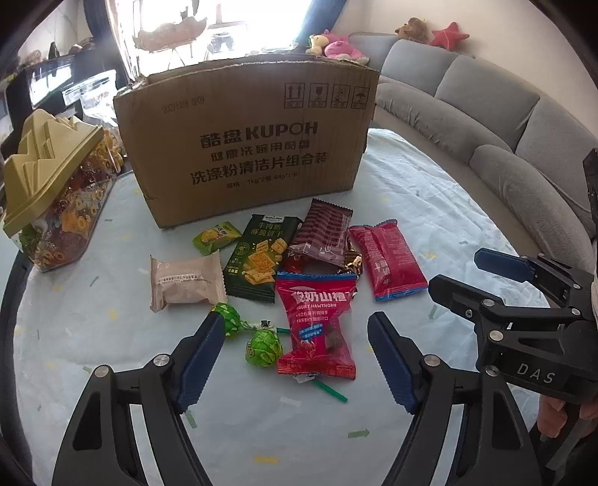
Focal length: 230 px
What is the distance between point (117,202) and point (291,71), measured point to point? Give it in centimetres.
About 28.5 centimetres, straight-line.
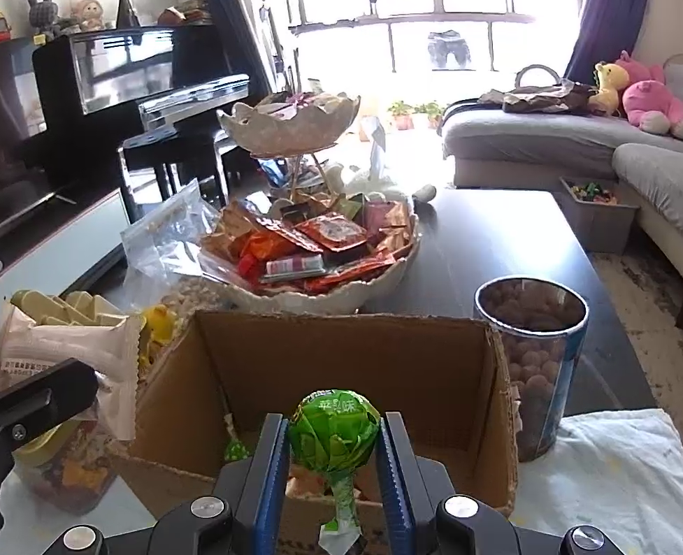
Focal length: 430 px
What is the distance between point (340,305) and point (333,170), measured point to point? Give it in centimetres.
About 50.8 centimetres, straight-line.
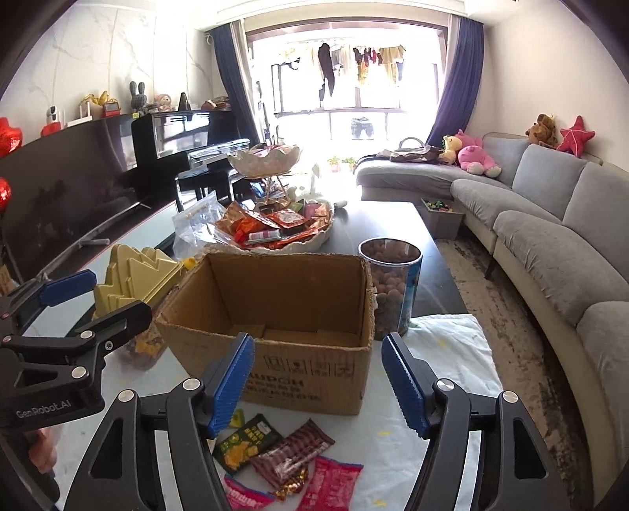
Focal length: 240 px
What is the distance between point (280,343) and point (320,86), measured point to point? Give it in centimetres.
About 351.7 centimetres, straight-line.
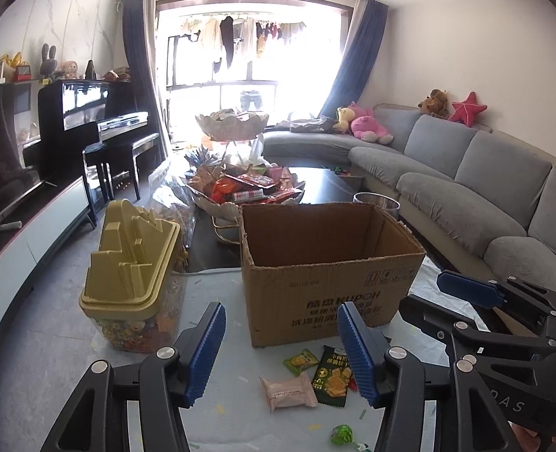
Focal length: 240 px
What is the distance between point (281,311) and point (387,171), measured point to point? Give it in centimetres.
About 142.3 centimetres, straight-line.
